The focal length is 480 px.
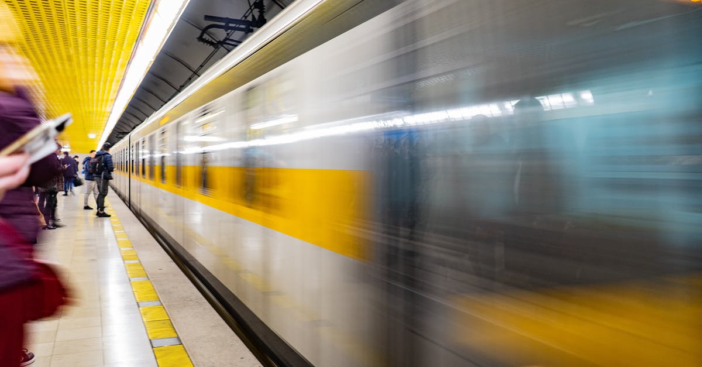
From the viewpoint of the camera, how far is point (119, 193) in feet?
79.3

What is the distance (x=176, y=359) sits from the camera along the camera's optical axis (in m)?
3.58

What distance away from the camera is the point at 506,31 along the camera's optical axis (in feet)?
4.66

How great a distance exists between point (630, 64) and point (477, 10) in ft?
1.86

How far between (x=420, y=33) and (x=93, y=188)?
47.5 feet

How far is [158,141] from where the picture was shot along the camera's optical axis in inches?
337

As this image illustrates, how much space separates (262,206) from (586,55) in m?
2.57

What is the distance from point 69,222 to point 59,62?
4044 millimetres

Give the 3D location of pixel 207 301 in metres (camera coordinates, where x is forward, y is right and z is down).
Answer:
(5.06, -1.50, 1.24)

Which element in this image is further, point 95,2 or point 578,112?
point 95,2

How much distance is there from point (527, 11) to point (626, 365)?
944 millimetres

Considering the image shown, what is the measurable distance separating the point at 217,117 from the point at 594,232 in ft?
13.1

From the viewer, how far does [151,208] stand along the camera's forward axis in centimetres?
1013

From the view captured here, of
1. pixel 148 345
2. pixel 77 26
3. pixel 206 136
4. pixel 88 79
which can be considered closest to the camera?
pixel 148 345

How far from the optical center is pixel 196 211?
18.3 ft

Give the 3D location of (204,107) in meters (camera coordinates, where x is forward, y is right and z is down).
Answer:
(5.19, -1.58, -0.82)

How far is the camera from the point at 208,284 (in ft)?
18.0

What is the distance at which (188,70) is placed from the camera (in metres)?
15.2

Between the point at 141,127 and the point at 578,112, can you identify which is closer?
the point at 578,112

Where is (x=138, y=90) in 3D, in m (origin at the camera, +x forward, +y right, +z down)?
(19.84, -8.74, -3.83)

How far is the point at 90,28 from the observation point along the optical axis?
8867mm

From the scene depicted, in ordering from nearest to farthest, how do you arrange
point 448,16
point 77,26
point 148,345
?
point 448,16, point 148,345, point 77,26

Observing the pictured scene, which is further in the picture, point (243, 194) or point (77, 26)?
point (77, 26)
